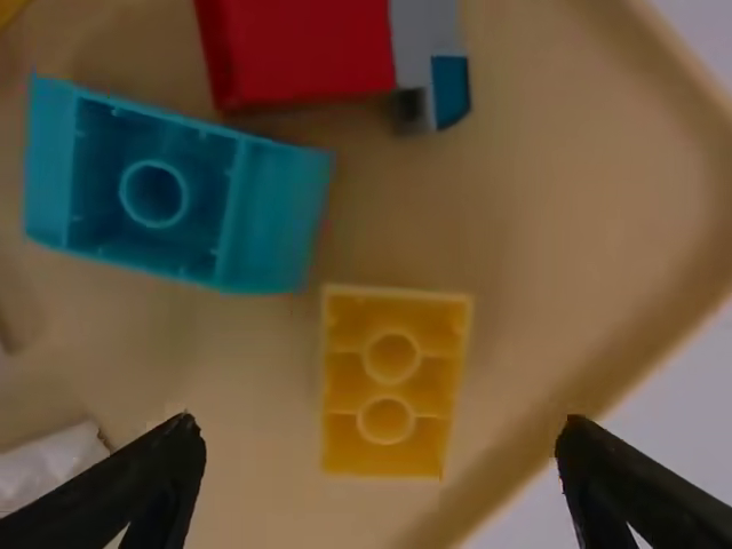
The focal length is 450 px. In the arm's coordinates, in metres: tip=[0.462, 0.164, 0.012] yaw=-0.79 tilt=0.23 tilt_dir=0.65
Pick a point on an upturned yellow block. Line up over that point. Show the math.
Upturned yellow block: pixel (391, 383)
Going straight down, the gripper lands at: (376, 418)
Error right in the image ~ 0.003 m
Error up in the image ~ 0.009 m
Image right, in the arm's axes = (cos(yaw), sin(yaw)) = (cos(-0.79), sin(-0.79)) = (0.704, -0.710)
Image up, in the arm's axes = (-sin(yaw), cos(yaw)) = (0.710, 0.704)
Move = error right * image right + error up * image up = 0.003 * (0.704, -0.710) + 0.009 * (0.710, 0.704) = (0.009, 0.004) m
Target = tip + move = (0.462, 0.164) + (0.009, 0.004) = (0.471, 0.168) m
Length of the move = sqrt(0.009**2 + 0.004**2) = 0.010 m
Lined up already (within 0.02 m)? 0.010 < 0.02, so yes
